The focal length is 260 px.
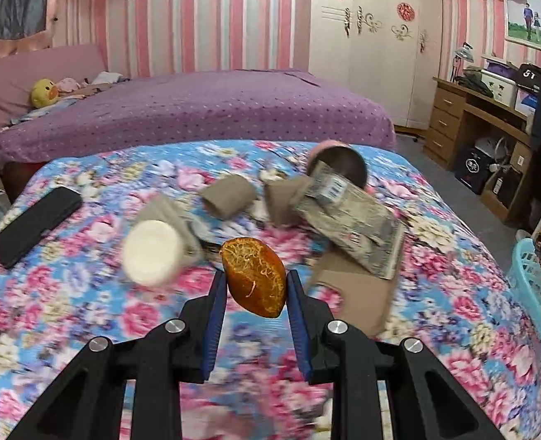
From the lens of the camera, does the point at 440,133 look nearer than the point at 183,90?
No

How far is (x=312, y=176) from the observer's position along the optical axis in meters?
0.274

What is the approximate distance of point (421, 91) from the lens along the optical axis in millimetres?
2186

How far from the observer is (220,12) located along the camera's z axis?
2014mm

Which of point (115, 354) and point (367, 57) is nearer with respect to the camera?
point (115, 354)

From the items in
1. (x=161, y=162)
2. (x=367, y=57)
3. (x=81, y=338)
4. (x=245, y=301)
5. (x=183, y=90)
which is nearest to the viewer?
(x=245, y=301)

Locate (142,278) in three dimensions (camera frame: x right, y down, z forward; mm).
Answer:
(-106, 49, 191)

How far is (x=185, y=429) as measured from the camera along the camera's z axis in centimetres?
10.9

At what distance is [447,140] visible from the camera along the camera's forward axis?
1.706 m

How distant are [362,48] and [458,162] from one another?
4.417ft

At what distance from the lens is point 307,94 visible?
1.014 metres

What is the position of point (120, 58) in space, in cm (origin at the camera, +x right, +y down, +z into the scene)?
(-165.6, -182.7, 208.9)

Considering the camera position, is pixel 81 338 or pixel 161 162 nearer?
pixel 81 338

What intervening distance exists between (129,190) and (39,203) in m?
0.149

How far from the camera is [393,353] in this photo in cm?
6.6

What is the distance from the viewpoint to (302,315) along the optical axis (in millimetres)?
84

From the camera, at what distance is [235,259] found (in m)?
0.117

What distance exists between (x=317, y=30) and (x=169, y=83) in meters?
1.394

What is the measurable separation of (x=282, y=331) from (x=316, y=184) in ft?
0.512

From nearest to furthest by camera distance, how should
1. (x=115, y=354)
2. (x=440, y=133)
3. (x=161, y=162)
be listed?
(x=115, y=354)
(x=161, y=162)
(x=440, y=133)

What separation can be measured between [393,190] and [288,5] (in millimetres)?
2843

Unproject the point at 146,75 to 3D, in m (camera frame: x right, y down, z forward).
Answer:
(-1.367, -1.629, 2.289)

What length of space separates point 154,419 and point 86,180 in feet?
1.317
